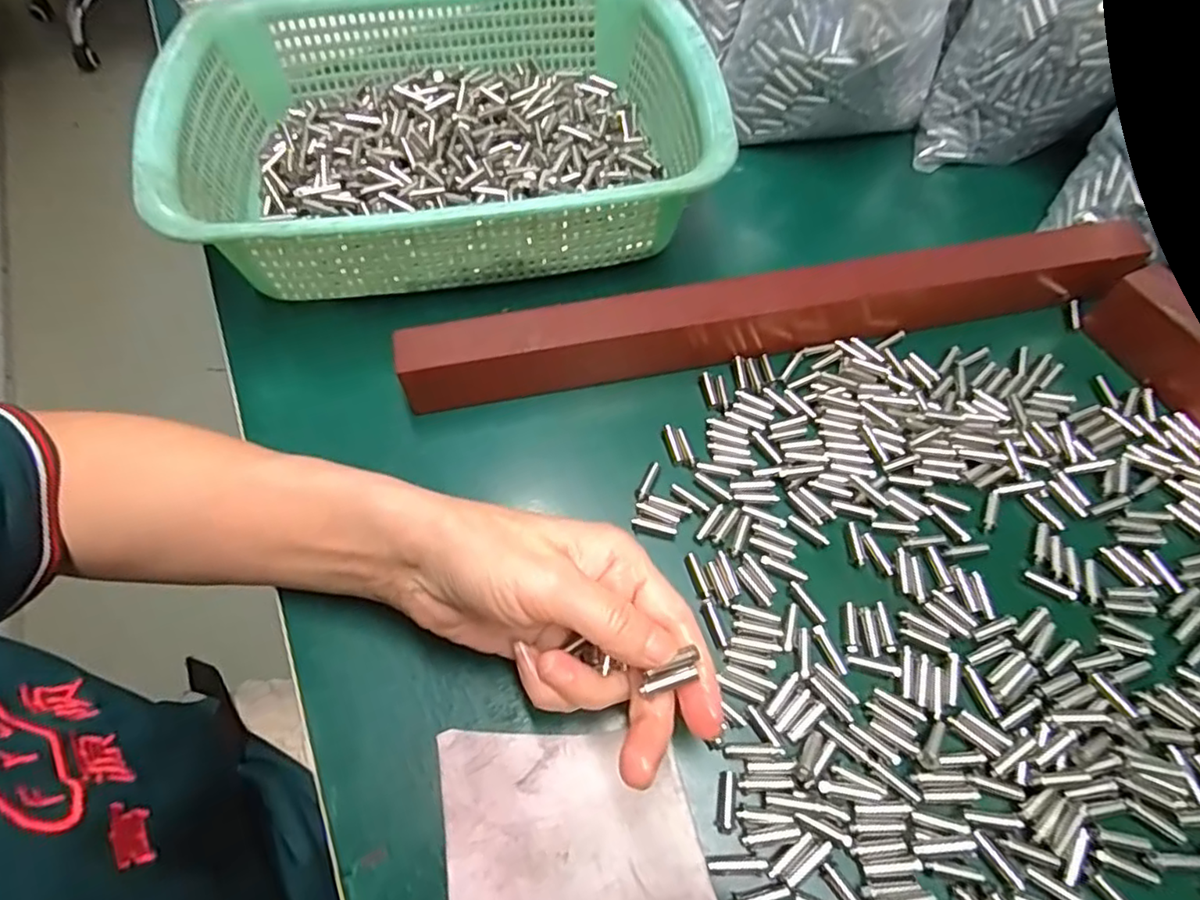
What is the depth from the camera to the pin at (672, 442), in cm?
31.3
